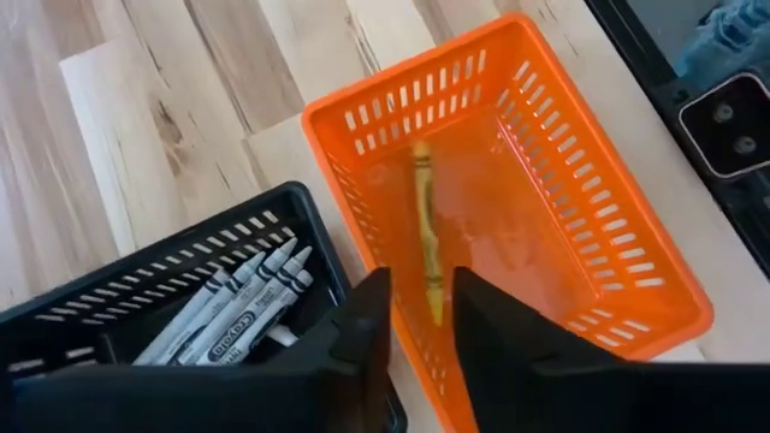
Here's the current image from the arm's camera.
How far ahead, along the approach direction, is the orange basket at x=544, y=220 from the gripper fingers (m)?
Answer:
0.100 metres
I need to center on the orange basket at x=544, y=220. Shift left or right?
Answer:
right
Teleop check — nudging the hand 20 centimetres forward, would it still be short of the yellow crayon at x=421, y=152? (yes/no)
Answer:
no
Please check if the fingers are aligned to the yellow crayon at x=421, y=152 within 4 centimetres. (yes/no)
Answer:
yes
